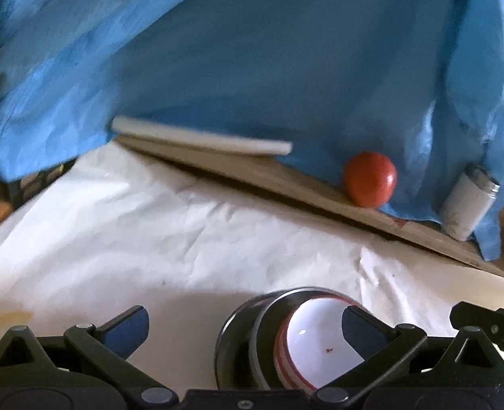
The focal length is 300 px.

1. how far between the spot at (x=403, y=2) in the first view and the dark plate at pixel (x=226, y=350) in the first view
The direct distance between the spot at (x=403, y=2) in the first view and the dark plate at pixel (x=226, y=350) in the first view works out to 41 cm.
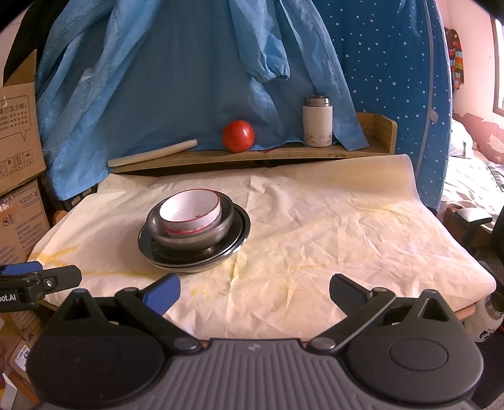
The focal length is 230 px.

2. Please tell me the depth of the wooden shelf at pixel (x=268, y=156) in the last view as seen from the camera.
The wooden shelf at pixel (x=268, y=156) in the last view sits 47 cm from the camera.
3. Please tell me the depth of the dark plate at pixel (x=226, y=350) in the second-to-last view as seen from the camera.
The distance from the camera to the dark plate at pixel (x=226, y=350) in the second-to-last view is 20 cm.
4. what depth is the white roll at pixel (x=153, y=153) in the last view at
Looking through the camera, the white roll at pixel (x=153, y=153) in the last view is about 50 cm away.
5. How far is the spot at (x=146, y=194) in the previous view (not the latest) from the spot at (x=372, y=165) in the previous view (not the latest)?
Going straight from the spot at (x=146, y=194) in the previous view (not the latest) to the spot at (x=372, y=165) in the previous view (not the latest) covers 29 cm.
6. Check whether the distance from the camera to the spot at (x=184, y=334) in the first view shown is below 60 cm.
yes
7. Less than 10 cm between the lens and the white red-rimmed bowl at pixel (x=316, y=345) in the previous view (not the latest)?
no
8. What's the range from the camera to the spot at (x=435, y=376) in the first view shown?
Seen from the camera, the spot at (x=435, y=376) in the first view shown lies at a depth of 6 cm.
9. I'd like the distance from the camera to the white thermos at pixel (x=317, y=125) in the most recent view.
Measured from the camera, the white thermos at pixel (x=317, y=125) in the most recent view is 45 cm away.
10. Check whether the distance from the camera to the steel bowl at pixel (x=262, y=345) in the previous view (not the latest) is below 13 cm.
no
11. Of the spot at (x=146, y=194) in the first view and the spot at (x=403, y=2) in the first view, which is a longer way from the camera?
Checking the spot at (x=146, y=194) in the first view against the spot at (x=403, y=2) in the first view, the farther from the camera turns out to be the spot at (x=146, y=194) in the first view.
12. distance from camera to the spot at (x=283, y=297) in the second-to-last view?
The distance between the lens and the spot at (x=283, y=297) in the second-to-last view is 23 cm.
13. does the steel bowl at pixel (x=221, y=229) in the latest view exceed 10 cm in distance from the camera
yes
